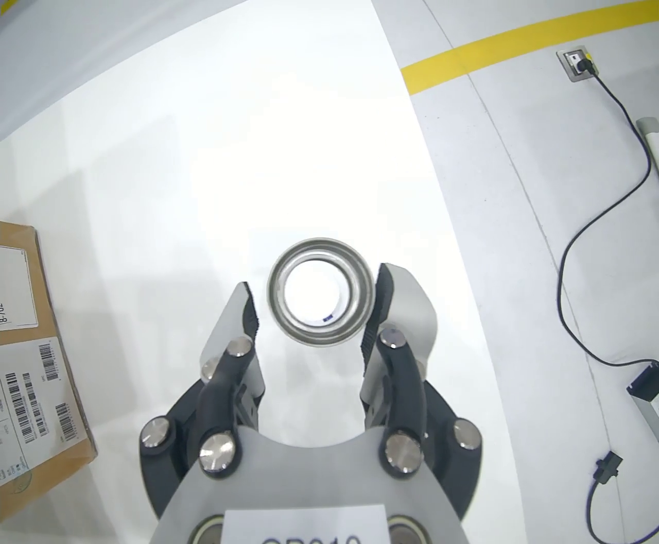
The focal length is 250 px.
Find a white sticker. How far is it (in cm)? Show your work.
Location: (306, 523)
Edges: (223, 524), (387, 524)
Size in the image = 387 − 223 = 164 px
Real size ≈ 3.2 cm
Distance from the camera = focal length × real size ÷ size in the image = 250 × 3.2 ÷ 164 = 4.9 cm
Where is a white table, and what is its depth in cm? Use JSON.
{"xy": [205, 155], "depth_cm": 20.7}
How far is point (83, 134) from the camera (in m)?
0.224
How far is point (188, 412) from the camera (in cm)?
7.5
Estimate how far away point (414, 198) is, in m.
0.185
